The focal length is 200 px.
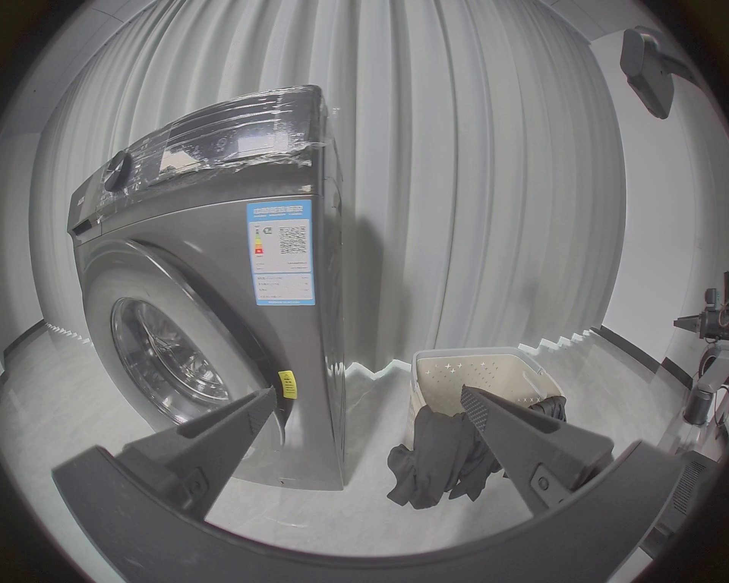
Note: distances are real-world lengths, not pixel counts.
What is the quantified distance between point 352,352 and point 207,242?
2.739 feet

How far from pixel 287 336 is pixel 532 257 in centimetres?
112.9

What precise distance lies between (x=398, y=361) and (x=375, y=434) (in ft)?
1.409

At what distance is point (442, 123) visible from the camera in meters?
0.580

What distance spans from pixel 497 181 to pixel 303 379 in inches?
40.63

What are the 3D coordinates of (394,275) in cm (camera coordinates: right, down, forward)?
(12.1, -6.3, 78.9)

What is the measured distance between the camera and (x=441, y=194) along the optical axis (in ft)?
2.220

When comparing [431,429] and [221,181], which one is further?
[431,429]

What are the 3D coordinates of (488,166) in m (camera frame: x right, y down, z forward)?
(0.497, -0.499, 0.628)

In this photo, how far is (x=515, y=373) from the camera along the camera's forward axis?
508 millimetres

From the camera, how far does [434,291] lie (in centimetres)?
79.9

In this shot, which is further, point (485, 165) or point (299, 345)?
point (485, 165)

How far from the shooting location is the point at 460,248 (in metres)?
0.793

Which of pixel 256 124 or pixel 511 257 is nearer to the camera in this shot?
pixel 256 124

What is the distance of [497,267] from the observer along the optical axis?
32.29 inches

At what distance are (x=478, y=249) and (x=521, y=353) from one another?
1.460 ft

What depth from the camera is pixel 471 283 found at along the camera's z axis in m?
0.799

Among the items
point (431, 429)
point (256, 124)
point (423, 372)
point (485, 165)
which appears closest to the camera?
point (256, 124)

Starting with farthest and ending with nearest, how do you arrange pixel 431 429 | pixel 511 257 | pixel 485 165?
pixel 511 257 > pixel 485 165 > pixel 431 429

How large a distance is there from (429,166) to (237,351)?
32.51 inches

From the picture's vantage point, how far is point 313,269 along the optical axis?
0.653 ft

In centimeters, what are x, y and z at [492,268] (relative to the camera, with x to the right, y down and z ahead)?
(60.7, -10.8, 83.5)

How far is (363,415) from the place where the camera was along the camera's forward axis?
0.696m
